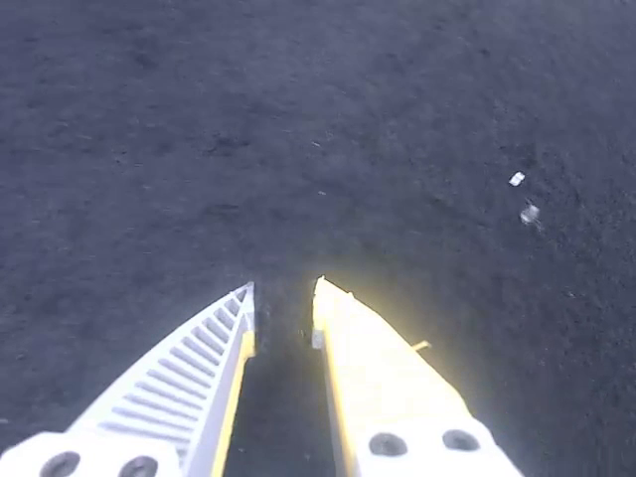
### Tell me the distance from the viewpoint to the spot at pixel (37, 148).
A) 14 cm B) 10 cm
A

### Can you tell how far the spot at pixel (201, 395) is from the camera?
A) 15 cm B) 9 cm
B

### Which one is more distant from the lens: the spot at pixel (562, 106) or the spot at pixel (367, 188)?
A) the spot at pixel (562, 106) B) the spot at pixel (367, 188)
A

### How far into the scene is the spot at pixel (613, 53), counting from the camera?
A) 22 cm B) 38 cm
A

